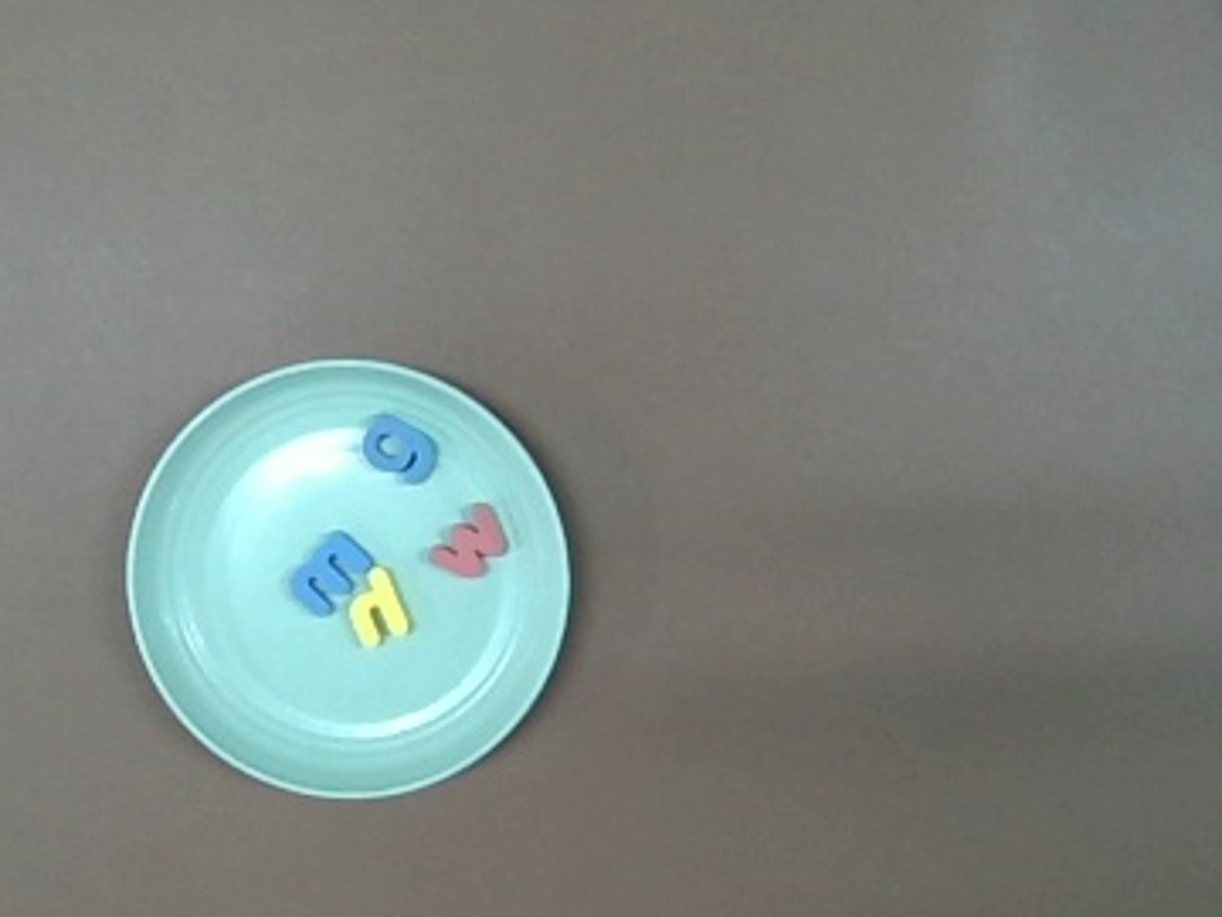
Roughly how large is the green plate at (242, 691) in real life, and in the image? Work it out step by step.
Physical span: about 19.9 cm
Opposite edges: (127, 580), (568, 580)
Span in the image = 568 - 127 = 441 px
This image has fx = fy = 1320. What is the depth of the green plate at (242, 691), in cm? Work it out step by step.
Distance from the camera = focal length * physical span / span in the image = 1320 * 19.9 / 441 = 59.6 cm
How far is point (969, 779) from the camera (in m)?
0.620
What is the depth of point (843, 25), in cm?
58.3
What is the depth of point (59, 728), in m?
0.630
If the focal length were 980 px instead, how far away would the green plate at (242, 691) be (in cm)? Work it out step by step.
Distance from the camera = focal length * physical span / span in the image = 980 * 19.9 / 441 = 44.2 cm
